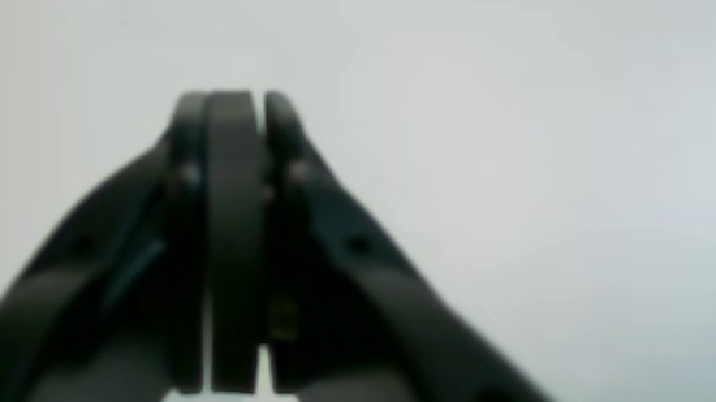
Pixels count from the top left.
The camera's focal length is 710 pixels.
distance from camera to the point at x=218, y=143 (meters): 0.103
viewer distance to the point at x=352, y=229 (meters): 0.089
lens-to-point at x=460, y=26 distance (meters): 0.200
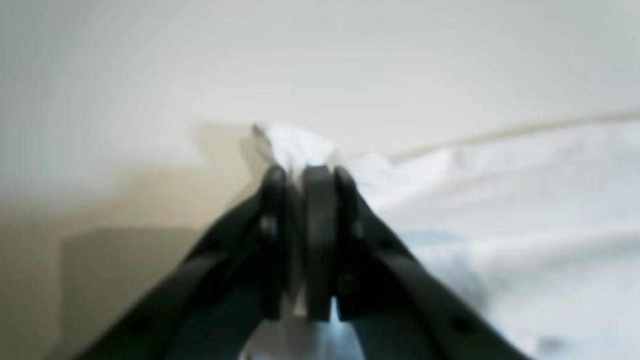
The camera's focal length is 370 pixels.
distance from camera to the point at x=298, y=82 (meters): 0.142
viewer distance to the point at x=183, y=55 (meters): 0.136
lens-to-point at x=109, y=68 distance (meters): 0.130
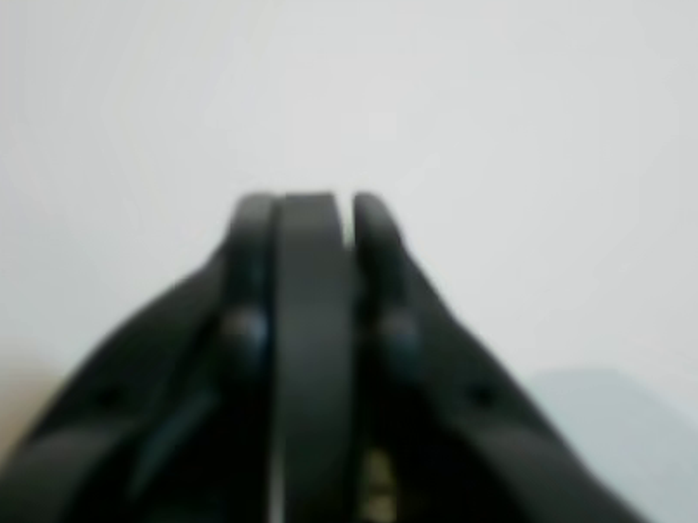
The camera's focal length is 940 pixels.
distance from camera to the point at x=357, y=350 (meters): 0.099
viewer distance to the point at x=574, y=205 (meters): 0.182
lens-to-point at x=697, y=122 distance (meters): 0.178
